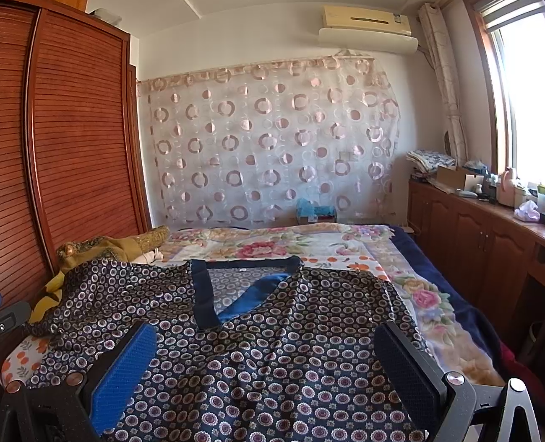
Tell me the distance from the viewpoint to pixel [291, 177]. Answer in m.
About 2.170 meters.

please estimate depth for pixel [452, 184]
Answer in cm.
About 143.6 centimeters.

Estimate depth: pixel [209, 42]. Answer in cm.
About 189.7 centimeters.

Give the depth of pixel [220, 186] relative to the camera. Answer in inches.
About 88.8 inches.

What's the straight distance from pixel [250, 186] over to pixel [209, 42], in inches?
About 54.8 inches.

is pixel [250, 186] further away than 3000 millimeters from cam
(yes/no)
No.

